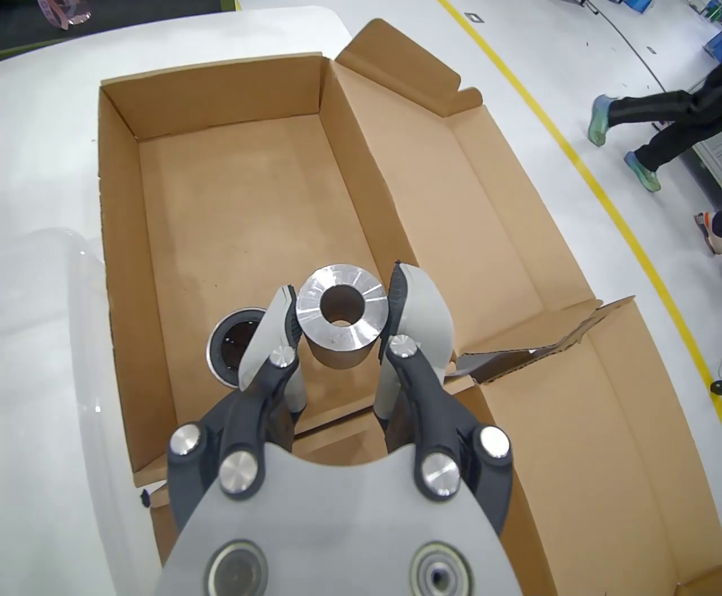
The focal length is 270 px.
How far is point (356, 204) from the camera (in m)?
0.280
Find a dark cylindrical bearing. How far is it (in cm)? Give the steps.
Location: (229, 340)
Endpoints: (217, 379), (242, 309)
Span in pixels = sqrt((242 - 217)^2 + (379 - 309)^2) = 74 px
Physical span ≈ 4.4 cm
Distance = focal length * physical span / span in pixels = 270 * 4.4 / 74 = 16.1 cm
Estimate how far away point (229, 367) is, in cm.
16.1
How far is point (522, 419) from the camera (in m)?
0.187
